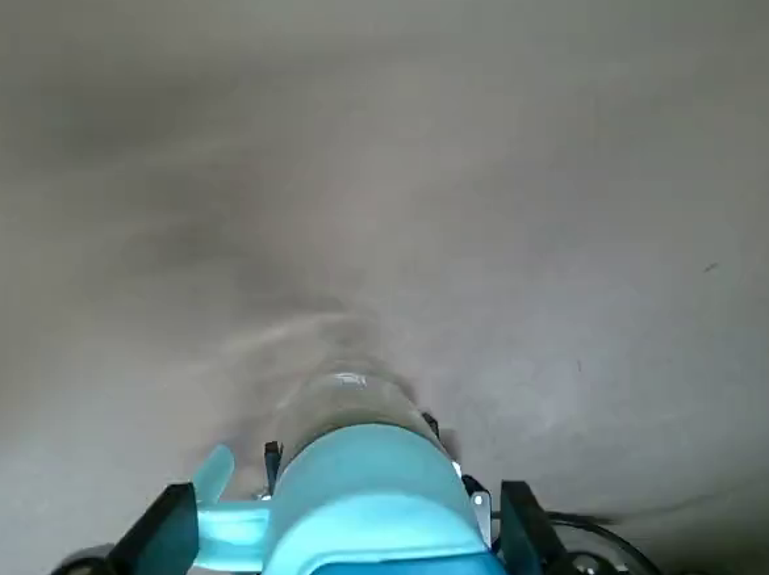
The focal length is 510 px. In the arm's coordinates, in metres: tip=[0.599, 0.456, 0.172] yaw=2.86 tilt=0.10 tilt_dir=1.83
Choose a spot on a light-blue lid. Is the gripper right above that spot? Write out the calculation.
Light-blue lid: at (379, 515)
Spot straight below the gripper: (351, 486)
Gap right in the picture ≈ 0.008 m
Gap up in the picture ≈ 0.009 m (measured in the arm's xy plane; from this camera angle, the point appears below the landing spot)
Picture right, in the arm's axes = (cos(yaw), sin(yaw)) = (cos(2.86), sin(2.86)) = (-0.961, 0.278)
Picture up, in the arm's axes = (-sin(yaw), cos(yaw)) = (-0.278, -0.961)
Move = gap right * picture right + gap up * picture up = 0.008 * (-0.961, 0.278) + 0.009 * (-0.278, -0.961) = (-0.010, -0.006) m
Goal = tip + move = (0.599, 0.456) + (-0.010, -0.006) = (0.589, 0.450) m
Distance to move = sqrt((-0.010)^2 + (-0.006)^2) = 0.012 m
Lined up (within 0.02 m)? 0.012 < 0.02, so yes
